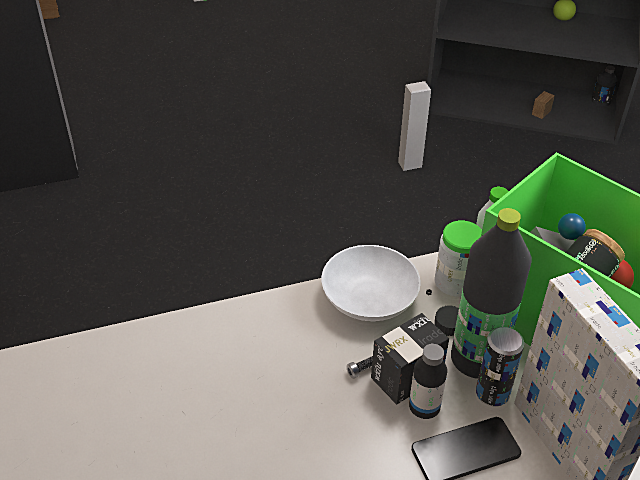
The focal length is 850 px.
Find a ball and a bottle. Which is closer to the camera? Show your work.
Ball: at (571, 226), depth ≈ 132.8 cm
Bottle: at (490, 290), depth ≈ 120.1 cm
Compare the depths: 120.1 < 132.8
Answer: bottle
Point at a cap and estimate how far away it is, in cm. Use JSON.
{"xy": [446, 319], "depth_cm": 140.3}
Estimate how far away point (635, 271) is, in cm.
140.9
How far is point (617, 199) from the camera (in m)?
1.359
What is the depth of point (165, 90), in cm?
314.9
